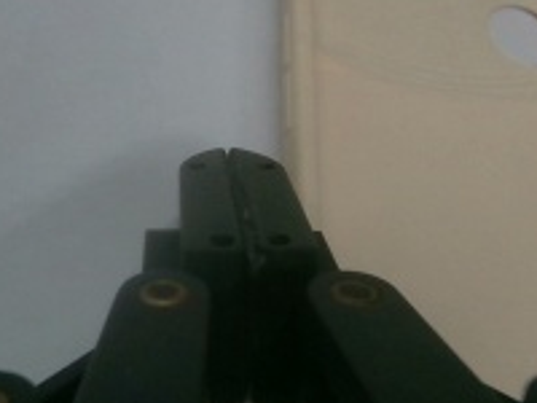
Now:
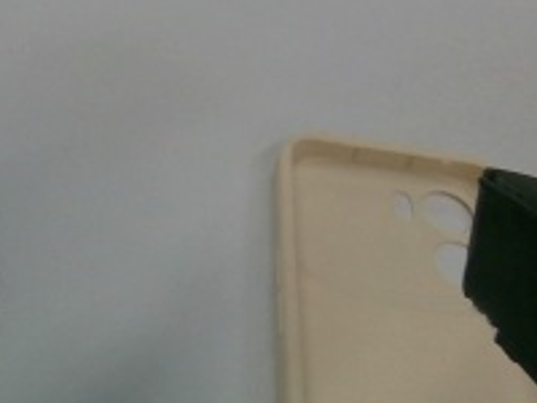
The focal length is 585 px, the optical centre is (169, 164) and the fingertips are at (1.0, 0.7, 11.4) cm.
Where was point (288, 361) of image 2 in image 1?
[299, 161]
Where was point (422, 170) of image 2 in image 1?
out of view
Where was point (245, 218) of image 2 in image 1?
out of view
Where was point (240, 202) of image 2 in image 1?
out of view
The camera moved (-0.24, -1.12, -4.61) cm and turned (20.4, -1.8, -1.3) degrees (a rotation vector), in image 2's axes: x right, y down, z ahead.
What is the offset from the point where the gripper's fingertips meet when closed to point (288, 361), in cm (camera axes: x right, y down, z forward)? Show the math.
Same point in image 1: (299, 161)
Lens distortion: small
Corrected for the turn = (299, 161) rotated by (-20.4, 1.8, 1.3) degrees = (325, 383)
Shift in x = 325 - 288 = 37 px
Pixels from centre = 325 - 169 = 156 px
Depth = (focal length × move right - pixels from centre × move ahead) / shift = (585 × (-0.24) - 156 × (-4.61)) / 37 = (-140.4 - (-719.16)) / 37 = 578.76 / 37 = 15.6 cm
Right of the camera = (x - centre x) × depth / focal length = (288 - 169) × 15.6 / 585 = 3.2 cm
Down from the camera = (y - centre y) × depth / focal length = (361 - 164) × 15.6 / 585 = 5.3 cm
Offset = (right, down, depth) - fingertips = (3.2, 5.3, 15.6) - (1.0, 0.7, 11.4) = (2.2, 4.6, 4.2) cm
Between the fingers? no
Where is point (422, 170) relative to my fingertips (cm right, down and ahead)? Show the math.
Same point in image 1: out of view, so can't triangulate
Depth by eye ≈ 21.6 cm
Right of the camera = (x - centre x) × depth / focal length = (422 - 169) × 21.6 / 585 = 9.3 cm
Down from the camera = (y - centre y) × depth / focal length = (170 - 164) × 21.6 / 585 = 0.2 cm
Offset = (right, down, depth) - fingertips = (9.3, 0.2, 21.6) - (1.0, 0.7, 11.4) = (8.3, -0.5, 10.2) cm
Between the fingers? no
